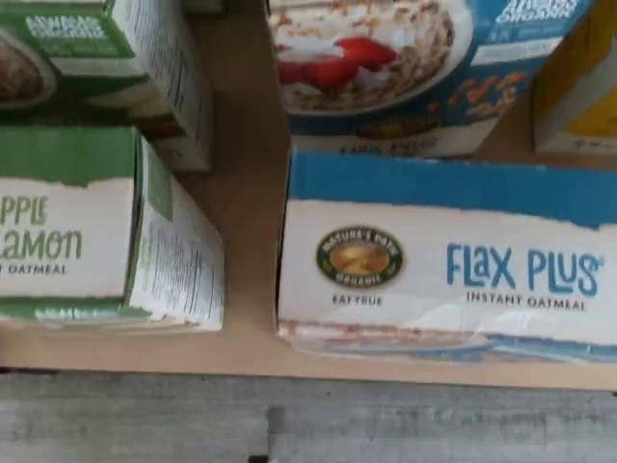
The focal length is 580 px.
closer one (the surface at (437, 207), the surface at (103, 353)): the surface at (437, 207)
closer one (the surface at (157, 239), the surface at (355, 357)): the surface at (157, 239)
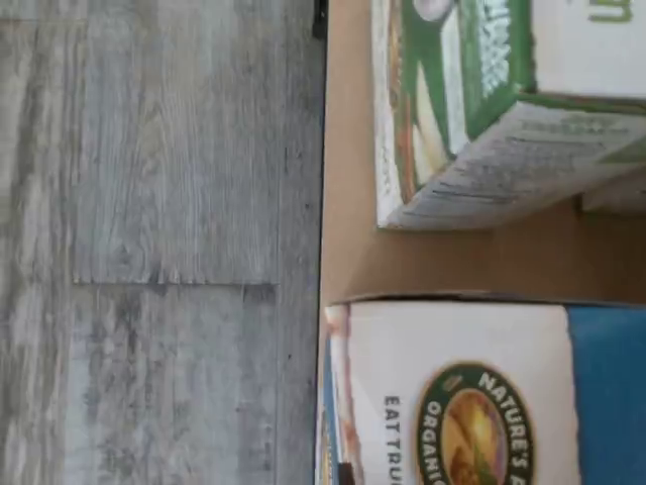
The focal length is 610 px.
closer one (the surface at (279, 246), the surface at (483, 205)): the surface at (483, 205)
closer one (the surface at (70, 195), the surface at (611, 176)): the surface at (611, 176)
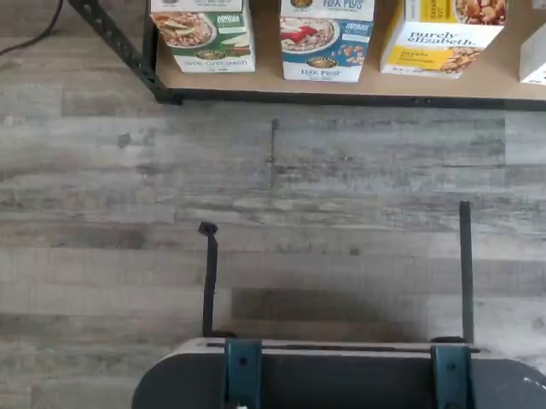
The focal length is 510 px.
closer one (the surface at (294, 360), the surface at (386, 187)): the surface at (294, 360)
